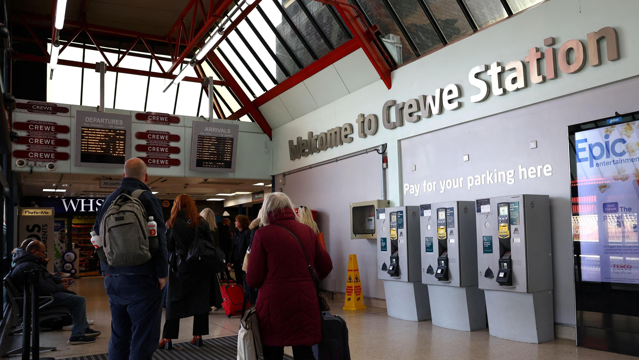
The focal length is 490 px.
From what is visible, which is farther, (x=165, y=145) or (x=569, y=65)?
(x=165, y=145)

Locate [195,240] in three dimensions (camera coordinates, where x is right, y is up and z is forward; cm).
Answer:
(-125, -61, 491)

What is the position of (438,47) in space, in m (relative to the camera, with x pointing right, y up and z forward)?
(1.73, 1.92, 7.05)

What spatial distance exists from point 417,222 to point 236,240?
3045mm

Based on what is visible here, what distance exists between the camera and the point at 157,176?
10422 millimetres

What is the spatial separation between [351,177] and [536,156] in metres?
3.75

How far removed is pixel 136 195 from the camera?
314 cm

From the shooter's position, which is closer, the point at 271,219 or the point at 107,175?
the point at 271,219

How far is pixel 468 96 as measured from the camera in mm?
6398

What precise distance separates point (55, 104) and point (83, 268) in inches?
385

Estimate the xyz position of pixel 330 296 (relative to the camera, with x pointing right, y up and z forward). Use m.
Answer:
(0.21, -2.18, 9.12)

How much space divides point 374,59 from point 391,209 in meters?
2.53

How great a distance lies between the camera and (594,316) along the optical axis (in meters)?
4.61

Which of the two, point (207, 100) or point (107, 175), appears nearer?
point (107, 175)

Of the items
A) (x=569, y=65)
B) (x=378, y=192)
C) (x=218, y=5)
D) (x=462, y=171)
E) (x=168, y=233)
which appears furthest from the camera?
(x=218, y=5)

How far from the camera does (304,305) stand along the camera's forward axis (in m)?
2.77

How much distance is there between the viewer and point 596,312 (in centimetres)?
459

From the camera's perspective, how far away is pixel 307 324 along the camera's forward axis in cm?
277

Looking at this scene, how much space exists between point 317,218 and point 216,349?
5.03 m

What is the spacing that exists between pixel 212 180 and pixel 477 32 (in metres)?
6.94

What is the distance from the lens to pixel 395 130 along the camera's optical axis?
7645 millimetres

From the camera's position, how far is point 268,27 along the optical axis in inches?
390

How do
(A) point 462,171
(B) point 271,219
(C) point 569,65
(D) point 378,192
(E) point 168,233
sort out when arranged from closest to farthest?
(B) point 271,219
(E) point 168,233
(C) point 569,65
(A) point 462,171
(D) point 378,192
